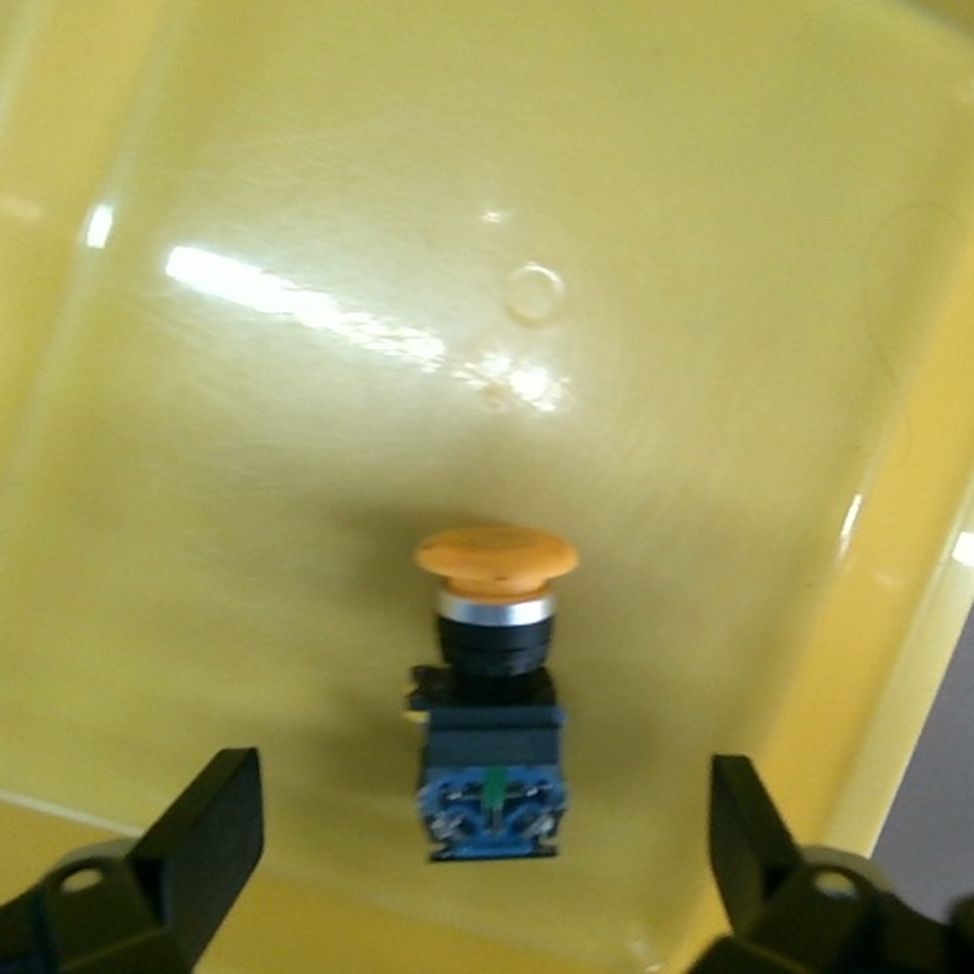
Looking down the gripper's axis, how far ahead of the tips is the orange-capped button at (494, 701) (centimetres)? 2.8 cm.
